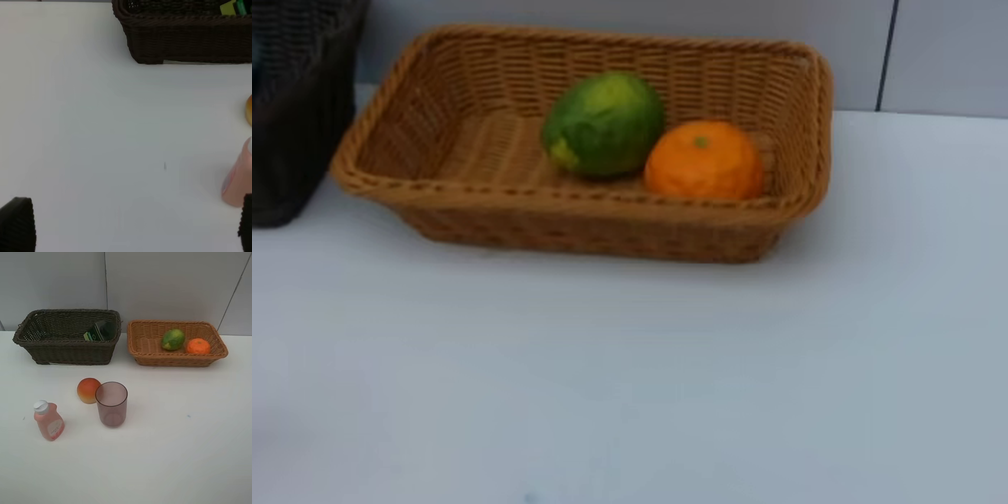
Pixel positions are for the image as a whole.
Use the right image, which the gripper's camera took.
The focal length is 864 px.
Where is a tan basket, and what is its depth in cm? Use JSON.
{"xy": [585, 229], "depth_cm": 53.3}
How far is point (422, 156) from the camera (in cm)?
60.4
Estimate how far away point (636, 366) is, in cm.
50.1
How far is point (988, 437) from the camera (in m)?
0.464
